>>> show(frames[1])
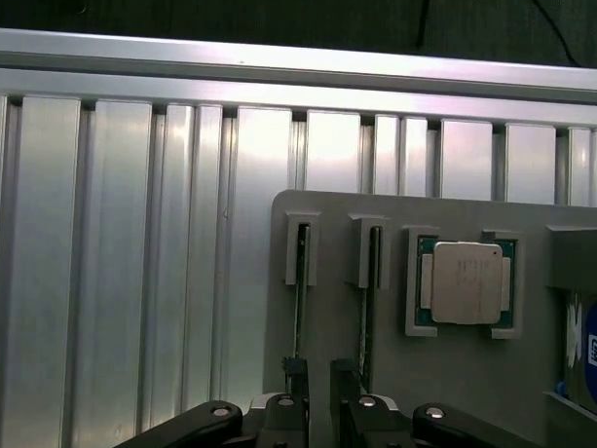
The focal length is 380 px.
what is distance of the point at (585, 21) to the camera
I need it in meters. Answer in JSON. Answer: {"estimate_m": 1.143}
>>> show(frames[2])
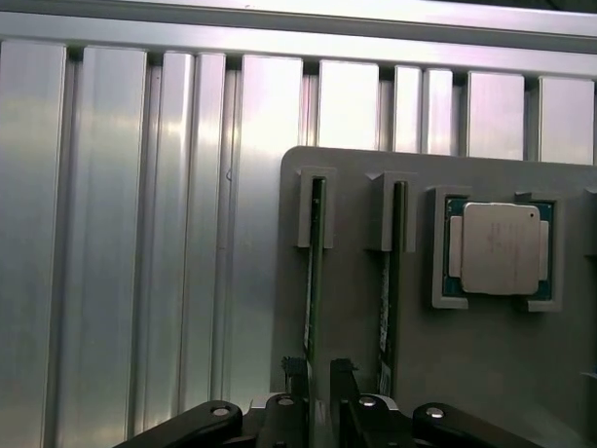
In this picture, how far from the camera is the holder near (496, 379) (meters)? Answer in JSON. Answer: {"estimate_m": 0.189}
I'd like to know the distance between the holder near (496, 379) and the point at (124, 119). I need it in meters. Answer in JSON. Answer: {"estimate_m": 0.228}
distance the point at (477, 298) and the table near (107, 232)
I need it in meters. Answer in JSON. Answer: {"estimate_m": 0.187}
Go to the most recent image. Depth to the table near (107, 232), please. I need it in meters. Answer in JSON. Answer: {"estimate_m": 0.191}
